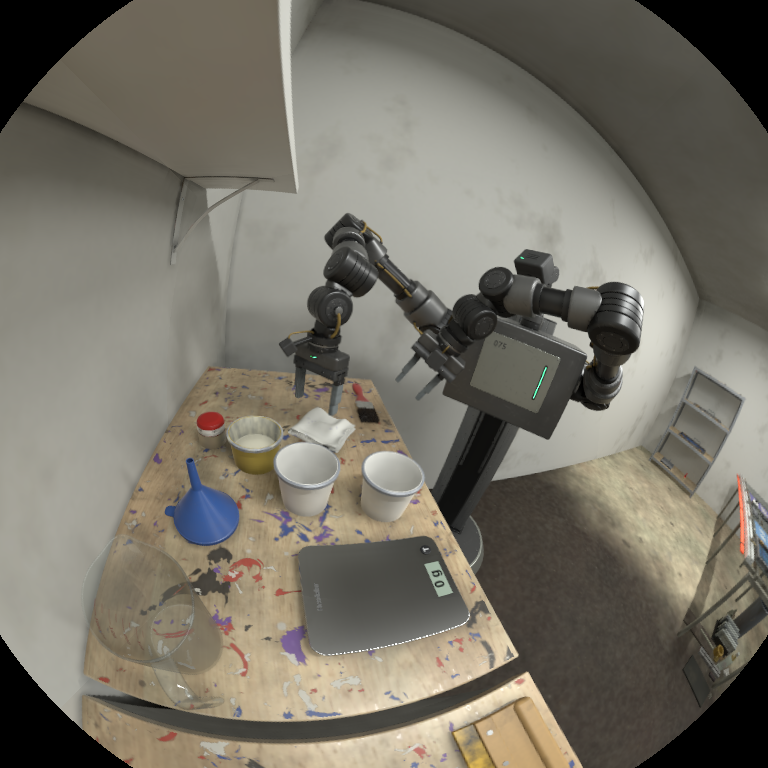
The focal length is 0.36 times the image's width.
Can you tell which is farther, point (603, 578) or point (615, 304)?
point (603, 578)

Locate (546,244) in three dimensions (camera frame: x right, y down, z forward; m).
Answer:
(0.870, -0.747, 1.173)

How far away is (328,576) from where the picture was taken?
1.009 feet

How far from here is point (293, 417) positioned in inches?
26.29

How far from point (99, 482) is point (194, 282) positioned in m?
0.540

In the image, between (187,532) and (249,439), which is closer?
(187,532)

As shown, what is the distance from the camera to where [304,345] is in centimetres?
53.8

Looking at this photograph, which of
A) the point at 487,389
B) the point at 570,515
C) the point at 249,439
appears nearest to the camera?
the point at 249,439

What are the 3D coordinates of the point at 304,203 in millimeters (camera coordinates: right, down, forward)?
(-297, -674, 851)

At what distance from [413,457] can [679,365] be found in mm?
4747

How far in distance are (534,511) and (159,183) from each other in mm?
2407

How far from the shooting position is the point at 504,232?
3.591 ft

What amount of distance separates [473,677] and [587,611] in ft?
5.101

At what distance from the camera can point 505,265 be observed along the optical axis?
117.5 centimetres

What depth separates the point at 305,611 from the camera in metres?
0.251

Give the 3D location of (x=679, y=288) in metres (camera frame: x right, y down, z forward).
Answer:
(3.543, -1.145, 1.790)

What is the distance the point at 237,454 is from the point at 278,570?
0.222m

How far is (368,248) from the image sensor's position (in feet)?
2.151

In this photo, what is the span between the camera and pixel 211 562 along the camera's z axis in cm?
28.0

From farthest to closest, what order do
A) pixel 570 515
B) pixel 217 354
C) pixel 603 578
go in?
pixel 570 515 > pixel 603 578 > pixel 217 354

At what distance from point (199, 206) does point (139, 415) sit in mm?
494

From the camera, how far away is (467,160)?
89.6cm
